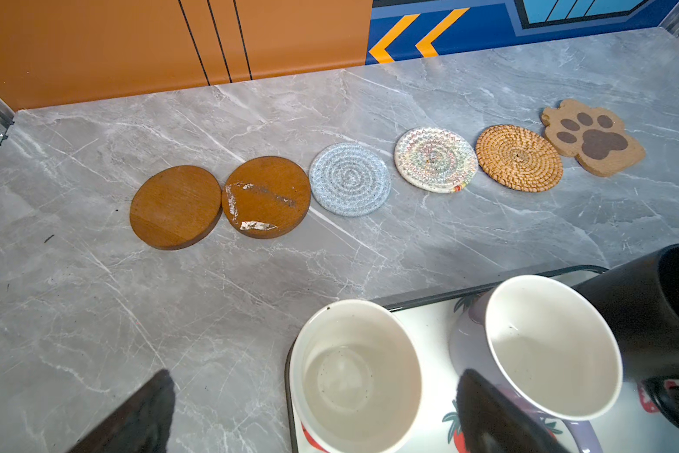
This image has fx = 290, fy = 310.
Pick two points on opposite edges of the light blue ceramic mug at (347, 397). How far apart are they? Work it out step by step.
Real size ≈ 8.1 cm
Edge pixels: (307, 431), (413, 345)
Size in pixels = √((413 - 307)² + (431 - 345)²) = 136 px
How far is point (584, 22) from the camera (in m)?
0.53
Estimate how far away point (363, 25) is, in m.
0.47
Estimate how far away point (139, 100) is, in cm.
46.2
